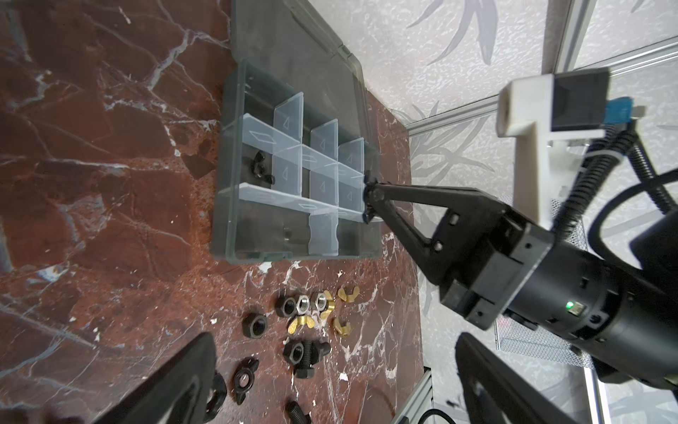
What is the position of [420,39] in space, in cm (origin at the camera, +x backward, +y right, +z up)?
(-49.6, 17.3, 33.5)

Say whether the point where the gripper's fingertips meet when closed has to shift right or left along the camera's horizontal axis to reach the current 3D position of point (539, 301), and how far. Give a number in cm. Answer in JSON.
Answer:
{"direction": "right", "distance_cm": 12.6}

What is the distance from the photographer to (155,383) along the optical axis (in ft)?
0.221

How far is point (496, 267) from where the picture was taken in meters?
0.132

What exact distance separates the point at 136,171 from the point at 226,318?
0.515ft

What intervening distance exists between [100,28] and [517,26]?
2.138 feet

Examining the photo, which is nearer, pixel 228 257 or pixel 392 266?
pixel 228 257

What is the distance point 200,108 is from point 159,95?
1.44 inches

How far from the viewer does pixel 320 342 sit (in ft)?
1.186

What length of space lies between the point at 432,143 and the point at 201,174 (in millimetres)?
737

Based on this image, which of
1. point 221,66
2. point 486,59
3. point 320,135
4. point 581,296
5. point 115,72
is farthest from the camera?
point 486,59

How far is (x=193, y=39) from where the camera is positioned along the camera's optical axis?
0.825ft

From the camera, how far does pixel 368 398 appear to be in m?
0.453

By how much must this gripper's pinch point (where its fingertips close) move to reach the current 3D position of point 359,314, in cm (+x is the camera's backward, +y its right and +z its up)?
(-36.1, 4.3, -13.5)

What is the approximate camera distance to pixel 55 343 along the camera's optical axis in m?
0.159

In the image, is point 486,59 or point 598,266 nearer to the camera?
point 598,266

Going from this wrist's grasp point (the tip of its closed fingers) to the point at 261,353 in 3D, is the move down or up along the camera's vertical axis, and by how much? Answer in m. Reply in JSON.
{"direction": "down", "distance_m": 0.106}

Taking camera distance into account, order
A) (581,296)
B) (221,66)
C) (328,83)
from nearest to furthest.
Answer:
(581,296) → (221,66) → (328,83)

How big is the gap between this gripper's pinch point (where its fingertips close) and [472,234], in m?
0.114

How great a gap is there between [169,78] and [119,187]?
110mm

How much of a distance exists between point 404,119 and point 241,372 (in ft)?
2.527

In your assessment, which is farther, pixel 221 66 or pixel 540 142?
pixel 221 66

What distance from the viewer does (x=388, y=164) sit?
2.065 ft

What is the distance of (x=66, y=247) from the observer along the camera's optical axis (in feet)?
0.546

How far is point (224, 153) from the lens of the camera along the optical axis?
0.243m

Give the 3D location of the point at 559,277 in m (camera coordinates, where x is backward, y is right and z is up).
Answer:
(-0.142, 0.133, -0.037)

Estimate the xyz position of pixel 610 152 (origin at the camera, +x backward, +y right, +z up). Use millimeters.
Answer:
(-137, 158, 32)
